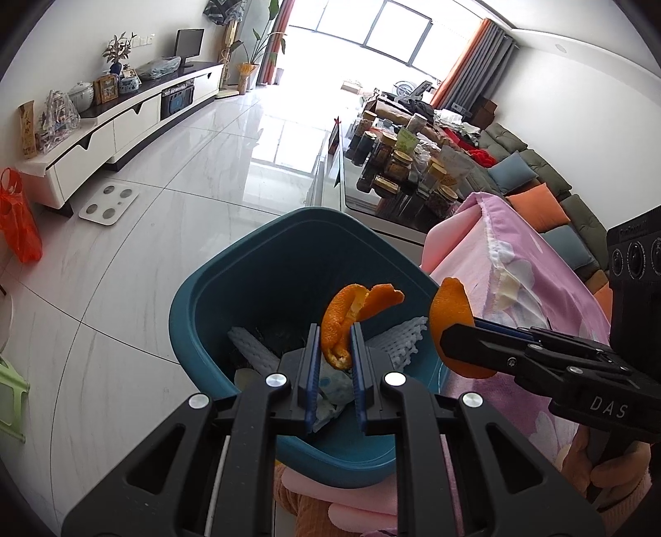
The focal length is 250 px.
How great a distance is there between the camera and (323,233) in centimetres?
23.7

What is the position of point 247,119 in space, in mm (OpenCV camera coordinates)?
(-729, -1214, 1780)

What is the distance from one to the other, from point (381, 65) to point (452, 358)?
465.1 centimetres

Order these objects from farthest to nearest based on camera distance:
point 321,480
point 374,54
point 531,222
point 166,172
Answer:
point 374,54 → point 531,222 → point 166,172 → point 321,480

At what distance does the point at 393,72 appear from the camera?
327.8 cm

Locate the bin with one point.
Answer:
(198, 300)

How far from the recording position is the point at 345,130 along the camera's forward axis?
1168 mm

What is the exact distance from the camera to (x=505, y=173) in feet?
5.366

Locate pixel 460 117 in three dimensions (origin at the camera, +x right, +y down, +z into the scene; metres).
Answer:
(1.384, -1.637, 2.202)

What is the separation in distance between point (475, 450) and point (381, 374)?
0.141 ft

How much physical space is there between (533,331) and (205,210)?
119.0 centimetres

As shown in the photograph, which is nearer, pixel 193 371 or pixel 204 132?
pixel 193 371

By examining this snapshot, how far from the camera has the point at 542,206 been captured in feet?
4.238

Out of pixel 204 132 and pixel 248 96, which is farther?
pixel 248 96

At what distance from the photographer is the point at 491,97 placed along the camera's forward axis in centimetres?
234.6

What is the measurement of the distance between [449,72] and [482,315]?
360.2cm

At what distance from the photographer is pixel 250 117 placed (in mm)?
1818

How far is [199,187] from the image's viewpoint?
1.112 m
